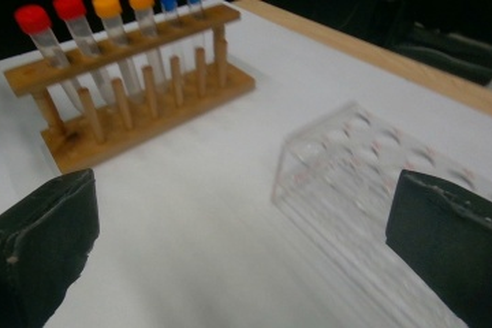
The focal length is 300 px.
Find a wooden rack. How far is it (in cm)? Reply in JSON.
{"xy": [85, 140], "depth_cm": 29.4}
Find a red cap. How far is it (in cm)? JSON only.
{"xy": [32, 17], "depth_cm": 21.3}
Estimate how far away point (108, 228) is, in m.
0.243
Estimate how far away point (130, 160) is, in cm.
29.5
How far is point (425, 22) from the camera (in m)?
1.807
